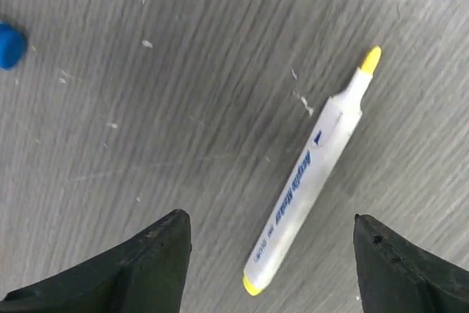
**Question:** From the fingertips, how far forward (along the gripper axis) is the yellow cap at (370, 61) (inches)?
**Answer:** The yellow cap at (370, 61): 1.1 inches.

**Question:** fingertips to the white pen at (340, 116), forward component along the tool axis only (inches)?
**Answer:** Around 0.7 inches forward.

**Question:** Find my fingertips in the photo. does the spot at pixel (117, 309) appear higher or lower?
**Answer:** The spot at pixel (117, 309) is lower in the photo.

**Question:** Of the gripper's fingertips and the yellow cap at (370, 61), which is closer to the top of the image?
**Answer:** The yellow cap at (370, 61) is closer to the top edge than the gripper's fingertips.

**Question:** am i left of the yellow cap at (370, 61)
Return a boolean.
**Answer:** True

